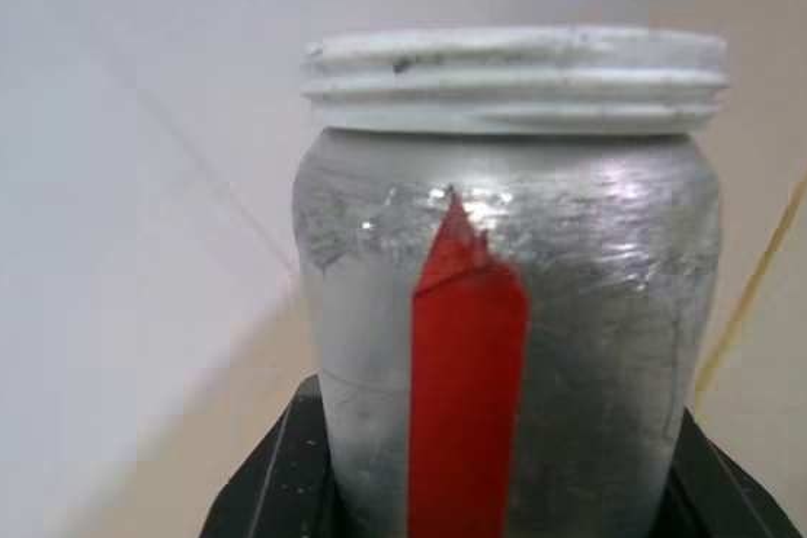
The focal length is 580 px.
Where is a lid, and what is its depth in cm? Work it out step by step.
Pixel: (426, 90)
Opposite edges: (306, 80), (726, 80)
Size in the image = 726 - 306 = 420 px
Actual size ≈ 4.2 cm
Distance from the camera = focal length * actual size / size in the image = 580 * 4.2 / 420 = 5.8 cm
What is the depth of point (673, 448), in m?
0.064
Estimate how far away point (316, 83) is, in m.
0.058
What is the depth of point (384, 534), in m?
0.063
